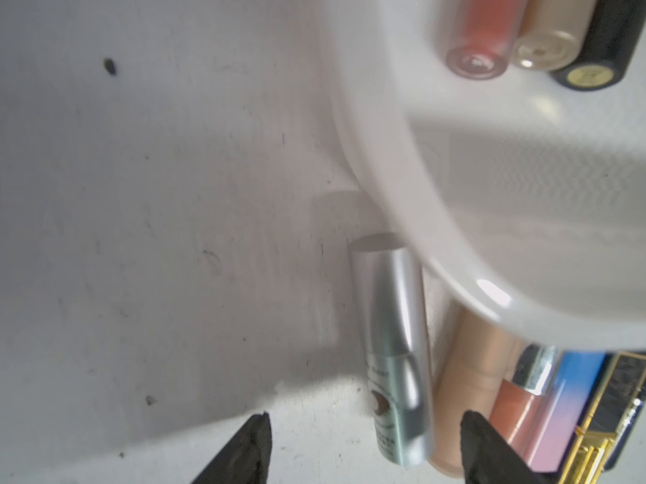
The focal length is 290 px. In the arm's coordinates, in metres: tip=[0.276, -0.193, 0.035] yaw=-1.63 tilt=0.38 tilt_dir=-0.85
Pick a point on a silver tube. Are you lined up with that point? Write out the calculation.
Silver tube: pixel (385, 266)
Spot straight below the gripper: (338, 381)
Error right in the picture ≈ 0.010 m
Error up in the picture ≈ 0.048 m
Picture right, in the arm's axes = (cos(yaw), sin(yaw)) = (cos(-1.63), sin(-1.63)) = (-0.059, -0.998)
Picture up, in the arm's axes = (-sin(yaw), cos(yaw)) = (0.998, -0.059)
Move = error right * picture right + error up * picture up = 0.010 * (-0.059, -0.998) + 0.048 * (0.998, -0.059) = (0.047, -0.013) m
New position = tip + move = (0.276, -0.193) + (0.047, -0.013) = (0.323, -0.206) m
Distance to move = sqrt(0.047^2 + (-0.013)^2) = 0.049 m
Lined up (within 0.02 m)? 0.049 >= 0.02, so no
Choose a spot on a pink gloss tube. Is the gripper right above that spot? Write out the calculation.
Pink gloss tube: pixel (494, 3)
Spot straight below the gripper: (338, 381)
Error right in the picture ≈ 0.045 m
Error up in the picture ≈ 0.119 m
Picture right, in the arm's axes = (cos(yaw), sin(yaw)) = (cos(-1.63), sin(-1.63)) = (-0.059, -0.998)
Picture up, in the arm's axes = (-sin(yaw), cos(yaw)) = (0.998, -0.059)
Move = error right * picture right + error up * picture up = 0.045 * (-0.059, -0.998) + 0.119 * (0.998, -0.059) = (0.116, -0.052) m
New position = tip + move = (0.276, -0.193) + (0.116, -0.052) = (0.392, -0.245) m
Distance to move = sqrt(0.116^2 + (-0.052)^2) = 0.127 m
Lined up (within 0.02 m)? 0.127 >= 0.02, so no
